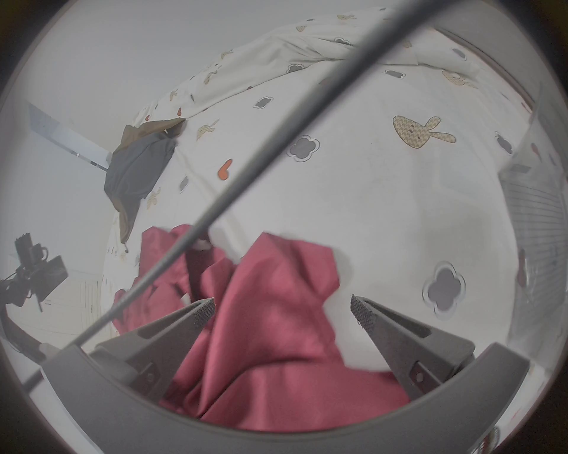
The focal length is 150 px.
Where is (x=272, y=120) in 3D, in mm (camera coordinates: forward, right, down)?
(245, -21, -193)

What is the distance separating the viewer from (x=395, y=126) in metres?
0.150

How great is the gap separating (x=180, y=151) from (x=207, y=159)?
190 millimetres

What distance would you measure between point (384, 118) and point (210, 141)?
35.1cm

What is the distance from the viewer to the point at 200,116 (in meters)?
0.415

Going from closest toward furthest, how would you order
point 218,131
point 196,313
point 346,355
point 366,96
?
point 196,313 → point 346,355 → point 366,96 → point 218,131

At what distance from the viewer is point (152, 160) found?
36.1cm

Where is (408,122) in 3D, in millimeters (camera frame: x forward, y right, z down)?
(144, 167, -140)

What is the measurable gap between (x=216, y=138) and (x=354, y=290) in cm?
38.2

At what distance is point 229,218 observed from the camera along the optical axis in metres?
0.211

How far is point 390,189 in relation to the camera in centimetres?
13.7

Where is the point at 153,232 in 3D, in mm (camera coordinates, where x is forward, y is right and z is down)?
(251, -260, 12)

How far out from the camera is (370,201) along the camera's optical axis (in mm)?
144

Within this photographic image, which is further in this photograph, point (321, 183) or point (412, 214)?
point (321, 183)

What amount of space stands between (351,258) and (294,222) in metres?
0.072

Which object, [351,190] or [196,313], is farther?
[351,190]

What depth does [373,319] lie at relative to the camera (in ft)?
0.222

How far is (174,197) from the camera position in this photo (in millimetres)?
304

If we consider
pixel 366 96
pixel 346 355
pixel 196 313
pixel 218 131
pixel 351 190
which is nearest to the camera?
pixel 196 313

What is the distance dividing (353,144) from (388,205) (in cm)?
9.1

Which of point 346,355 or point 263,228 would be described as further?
point 263,228

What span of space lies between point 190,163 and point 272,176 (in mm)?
259

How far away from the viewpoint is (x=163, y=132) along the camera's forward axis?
0.406m
